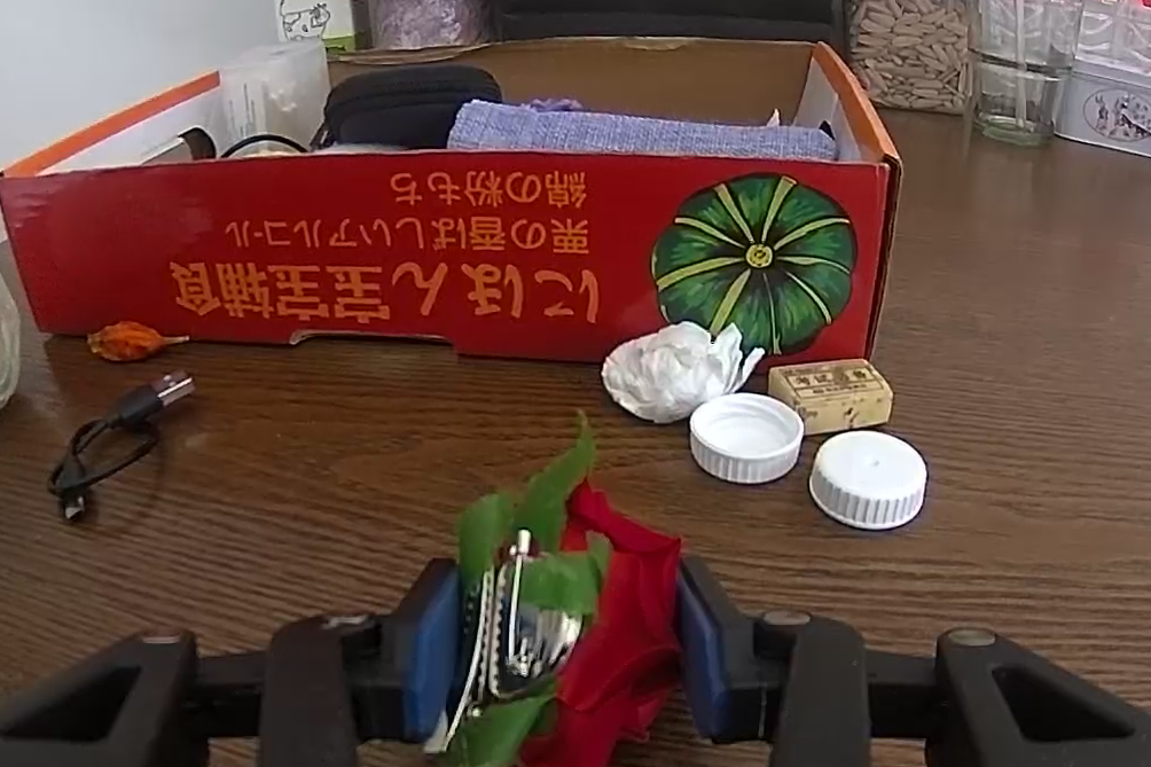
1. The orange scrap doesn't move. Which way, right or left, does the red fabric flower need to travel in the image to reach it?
Left.
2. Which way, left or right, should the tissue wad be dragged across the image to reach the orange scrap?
Left.
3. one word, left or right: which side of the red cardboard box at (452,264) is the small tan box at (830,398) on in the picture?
Right.
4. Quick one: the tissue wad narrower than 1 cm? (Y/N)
N.
